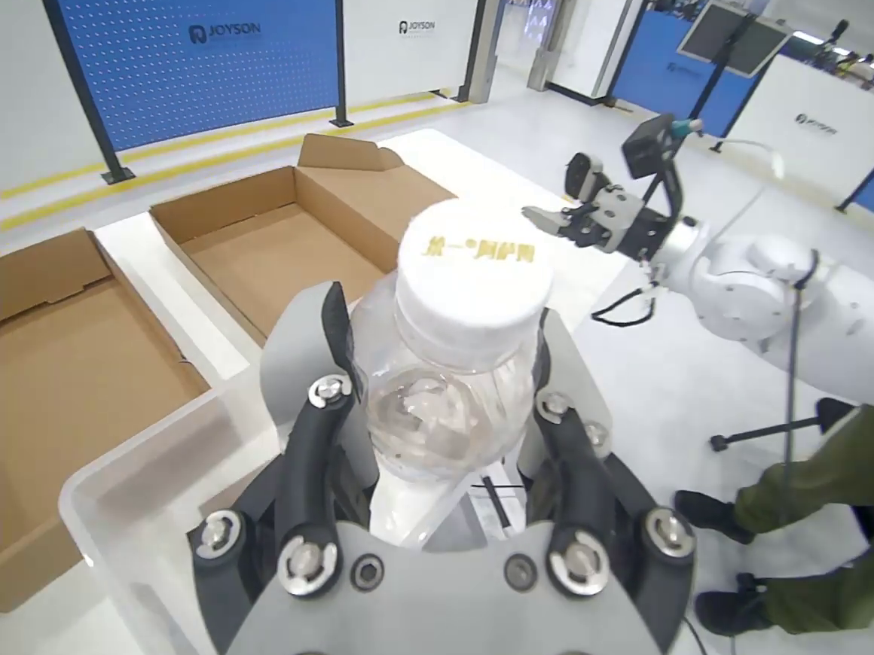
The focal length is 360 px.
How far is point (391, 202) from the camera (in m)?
0.595
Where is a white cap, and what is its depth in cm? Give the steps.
Pixel: (470, 289)
Edges: (398, 268), (544, 304)
Apparent size = sqrt((544 - 398)^2 + (304 - 268)^2) = 150 px
Physical size: about 3.4 cm
Distance from the camera = focal length * physical size / apparent size = 360 * 3.4 / 150 = 8.2 cm
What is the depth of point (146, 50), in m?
1.610
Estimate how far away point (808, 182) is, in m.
3.513
